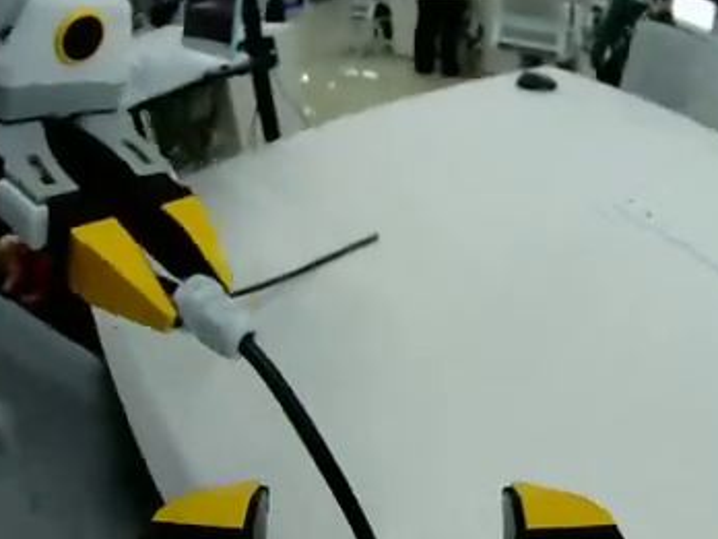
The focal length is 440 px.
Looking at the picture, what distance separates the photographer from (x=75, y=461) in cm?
23.9

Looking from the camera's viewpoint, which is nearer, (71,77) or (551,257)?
(71,77)

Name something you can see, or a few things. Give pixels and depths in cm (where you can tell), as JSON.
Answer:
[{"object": "cable", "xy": [327, 467]}, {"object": "gland", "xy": [207, 314], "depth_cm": 13.7}]

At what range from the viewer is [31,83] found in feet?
0.467

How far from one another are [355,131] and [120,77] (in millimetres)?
539

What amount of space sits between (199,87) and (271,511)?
54.8 centimetres

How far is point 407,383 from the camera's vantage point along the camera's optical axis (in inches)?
12.61

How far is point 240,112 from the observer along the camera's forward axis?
88.61 inches

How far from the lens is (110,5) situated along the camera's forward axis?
0.163m

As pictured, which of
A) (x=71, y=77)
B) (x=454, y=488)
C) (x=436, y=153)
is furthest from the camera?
(x=436, y=153)

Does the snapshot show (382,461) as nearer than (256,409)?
Yes

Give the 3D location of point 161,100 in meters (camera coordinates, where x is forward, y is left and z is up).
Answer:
(0.531, 0.274, 0.236)

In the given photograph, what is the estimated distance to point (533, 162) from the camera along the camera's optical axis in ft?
1.941

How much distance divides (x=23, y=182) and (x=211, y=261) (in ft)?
0.283

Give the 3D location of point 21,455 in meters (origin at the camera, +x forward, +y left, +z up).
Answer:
(0.201, 0.220, -0.118)

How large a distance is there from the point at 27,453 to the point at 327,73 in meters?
4.175

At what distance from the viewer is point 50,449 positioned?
228mm

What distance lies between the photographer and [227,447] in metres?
0.282
